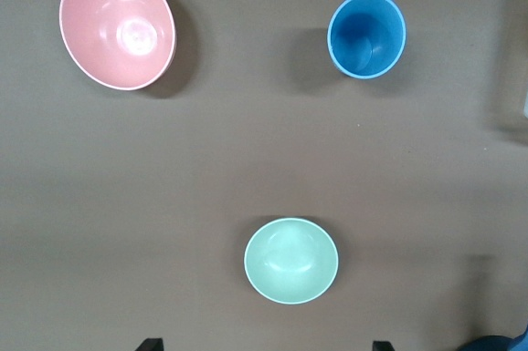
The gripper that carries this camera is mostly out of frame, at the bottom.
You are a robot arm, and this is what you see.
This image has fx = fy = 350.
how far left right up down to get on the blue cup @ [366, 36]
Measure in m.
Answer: right: 0.109 m, up: 0.267 m
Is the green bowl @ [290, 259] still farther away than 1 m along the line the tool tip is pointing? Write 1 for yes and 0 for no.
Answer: 0
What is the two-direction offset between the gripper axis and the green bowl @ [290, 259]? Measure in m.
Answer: right: 0.009 m, down: 0.047 m
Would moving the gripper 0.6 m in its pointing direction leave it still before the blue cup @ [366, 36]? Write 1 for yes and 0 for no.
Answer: 0
